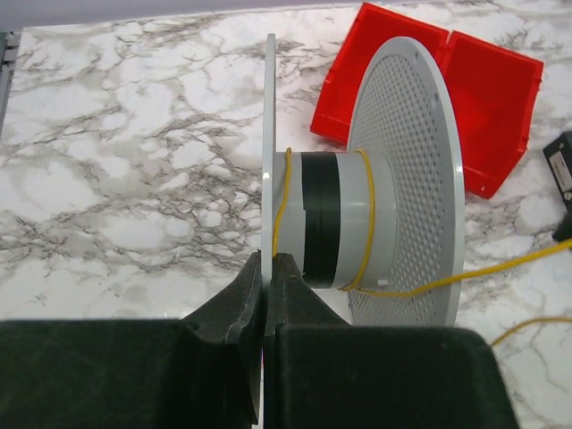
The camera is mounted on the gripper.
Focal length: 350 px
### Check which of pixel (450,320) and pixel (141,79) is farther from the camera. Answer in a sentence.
Seen from the camera, of pixel (450,320) and pixel (141,79) the further one is pixel (141,79).

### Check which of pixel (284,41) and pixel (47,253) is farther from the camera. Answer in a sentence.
Seen from the camera, of pixel (284,41) and pixel (47,253) the further one is pixel (284,41).

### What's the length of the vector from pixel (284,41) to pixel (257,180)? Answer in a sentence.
Between pixel (284,41) and pixel (257,180), the distance is 23.9 cm.

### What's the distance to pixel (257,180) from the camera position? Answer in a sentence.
Pixel (257,180) sits 46.1 cm from the camera.

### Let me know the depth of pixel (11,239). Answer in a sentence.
Pixel (11,239) appears at a camera distance of 43.4 cm.

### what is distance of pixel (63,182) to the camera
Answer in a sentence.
The distance between the lens and pixel (63,182) is 45.9 cm.

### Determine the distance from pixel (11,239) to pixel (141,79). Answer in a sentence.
The segment joining pixel (11,239) and pixel (141,79) has a length of 27.9 cm.

